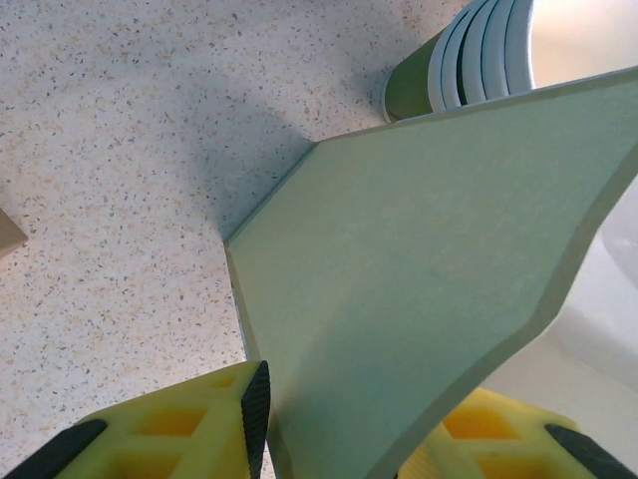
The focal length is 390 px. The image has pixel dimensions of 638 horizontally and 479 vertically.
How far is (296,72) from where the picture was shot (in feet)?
0.98

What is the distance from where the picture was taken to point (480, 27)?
18.2 centimetres

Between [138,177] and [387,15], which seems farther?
[387,15]

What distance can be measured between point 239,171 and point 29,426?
0.844ft

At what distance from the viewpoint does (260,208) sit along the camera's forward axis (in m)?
0.30

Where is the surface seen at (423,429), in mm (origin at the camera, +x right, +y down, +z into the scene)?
(17, 30, 62)

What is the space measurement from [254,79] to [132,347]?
0.758ft

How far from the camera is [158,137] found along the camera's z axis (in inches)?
11.18

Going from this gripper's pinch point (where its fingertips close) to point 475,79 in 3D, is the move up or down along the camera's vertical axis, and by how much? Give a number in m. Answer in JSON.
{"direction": "up", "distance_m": 0.112}

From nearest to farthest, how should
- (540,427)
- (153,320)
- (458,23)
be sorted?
(540,427) → (458,23) → (153,320)

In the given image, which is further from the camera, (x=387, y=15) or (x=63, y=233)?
(x=387, y=15)

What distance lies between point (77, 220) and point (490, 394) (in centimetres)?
29.8

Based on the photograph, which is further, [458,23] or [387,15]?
[387,15]

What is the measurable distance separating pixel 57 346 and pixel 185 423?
0.29 metres

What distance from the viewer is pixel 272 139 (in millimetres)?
305

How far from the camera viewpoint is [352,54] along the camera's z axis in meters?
0.31

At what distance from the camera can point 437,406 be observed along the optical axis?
0.217 ft

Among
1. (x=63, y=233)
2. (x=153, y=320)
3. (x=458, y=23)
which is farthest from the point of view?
(x=153, y=320)

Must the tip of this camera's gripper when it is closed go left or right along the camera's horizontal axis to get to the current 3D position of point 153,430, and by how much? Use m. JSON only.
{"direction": "left", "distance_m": 0.029}

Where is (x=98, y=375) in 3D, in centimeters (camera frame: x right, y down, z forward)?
(-17.5, 10.8, 30.5)

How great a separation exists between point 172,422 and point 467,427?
0.05 m

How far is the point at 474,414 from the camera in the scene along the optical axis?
0.07 m

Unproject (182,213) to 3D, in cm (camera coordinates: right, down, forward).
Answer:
(-10.5, -2.0, 29.8)

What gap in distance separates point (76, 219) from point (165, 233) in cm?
6.2

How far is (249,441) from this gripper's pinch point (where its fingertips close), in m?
0.03

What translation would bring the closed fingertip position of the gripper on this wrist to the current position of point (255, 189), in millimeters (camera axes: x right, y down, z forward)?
(-52, -74, 216)

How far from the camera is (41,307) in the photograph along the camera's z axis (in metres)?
0.28
